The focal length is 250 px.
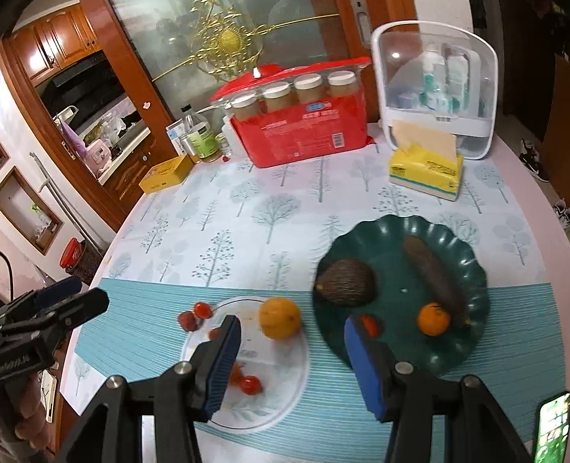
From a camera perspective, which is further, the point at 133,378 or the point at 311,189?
the point at 311,189

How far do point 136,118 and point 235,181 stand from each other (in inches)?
69.90

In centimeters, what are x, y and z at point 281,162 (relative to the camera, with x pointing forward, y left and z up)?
(56.1, 0.9, 16.4)

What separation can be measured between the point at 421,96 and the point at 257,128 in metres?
0.37

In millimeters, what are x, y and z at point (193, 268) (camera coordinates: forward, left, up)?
(434, 172, -66)

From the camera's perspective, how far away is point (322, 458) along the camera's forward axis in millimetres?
182

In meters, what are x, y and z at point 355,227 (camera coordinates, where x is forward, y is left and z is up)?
(0.350, -0.103, 0.007)

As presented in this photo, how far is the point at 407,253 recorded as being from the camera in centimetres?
29.2

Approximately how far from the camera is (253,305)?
345 millimetres

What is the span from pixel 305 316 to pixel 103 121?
1.88 meters

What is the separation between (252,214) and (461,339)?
1.351 feet

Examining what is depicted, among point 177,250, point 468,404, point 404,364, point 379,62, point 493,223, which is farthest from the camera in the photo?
point 177,250

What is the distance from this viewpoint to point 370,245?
34.0 cm

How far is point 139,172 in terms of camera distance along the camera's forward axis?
58.02 inches

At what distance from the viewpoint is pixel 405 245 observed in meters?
0.30

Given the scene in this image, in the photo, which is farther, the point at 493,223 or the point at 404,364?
the point at 493,223

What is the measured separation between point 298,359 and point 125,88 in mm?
933

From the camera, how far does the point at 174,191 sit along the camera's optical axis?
2.188ft

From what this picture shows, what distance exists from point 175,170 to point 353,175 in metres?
0.50

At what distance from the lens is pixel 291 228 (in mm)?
425

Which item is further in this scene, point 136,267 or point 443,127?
point 136,267

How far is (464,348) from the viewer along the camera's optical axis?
0.640ft

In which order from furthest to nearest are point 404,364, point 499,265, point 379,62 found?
point 379,62 → point 499,265 → point 404,364
